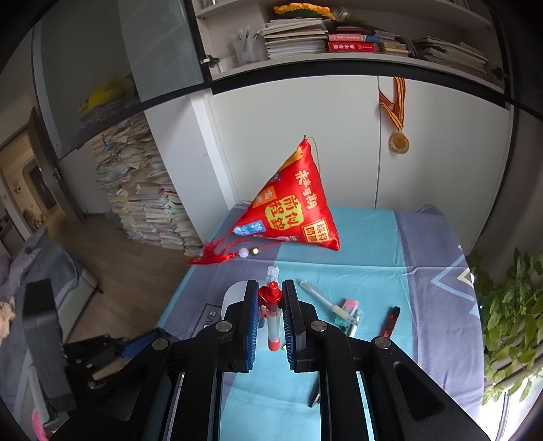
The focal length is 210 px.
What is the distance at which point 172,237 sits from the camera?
1.243 metres

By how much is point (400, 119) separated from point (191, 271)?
0.664m

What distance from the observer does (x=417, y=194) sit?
1.892 ft

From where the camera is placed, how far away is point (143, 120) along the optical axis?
698 millimetres

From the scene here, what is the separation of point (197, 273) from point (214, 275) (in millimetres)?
44

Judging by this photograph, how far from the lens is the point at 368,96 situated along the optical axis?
436 mm

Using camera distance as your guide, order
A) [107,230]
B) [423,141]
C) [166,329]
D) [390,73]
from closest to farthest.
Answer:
[166,329], [390,73], [423,141], [107,230]

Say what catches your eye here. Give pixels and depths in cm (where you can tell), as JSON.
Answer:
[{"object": "worktop", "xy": [373, 244], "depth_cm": 38.3}, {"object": "red-capped clear pen", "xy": [272, 315]}]

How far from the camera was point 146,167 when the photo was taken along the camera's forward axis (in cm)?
89.8

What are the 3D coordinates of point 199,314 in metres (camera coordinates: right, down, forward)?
(-0.125, 0.148, 0.338)

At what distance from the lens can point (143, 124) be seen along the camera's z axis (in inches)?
27.54

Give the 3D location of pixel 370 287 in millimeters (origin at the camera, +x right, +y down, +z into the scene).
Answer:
(171, 93, 316)

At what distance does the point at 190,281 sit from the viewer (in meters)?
0.399

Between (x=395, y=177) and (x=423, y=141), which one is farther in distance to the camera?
(x=395, y=177)

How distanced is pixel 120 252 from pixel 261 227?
1.616m

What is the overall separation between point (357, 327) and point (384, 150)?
1.679 feet

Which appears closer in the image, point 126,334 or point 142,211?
point 126,334

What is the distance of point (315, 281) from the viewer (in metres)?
0.350
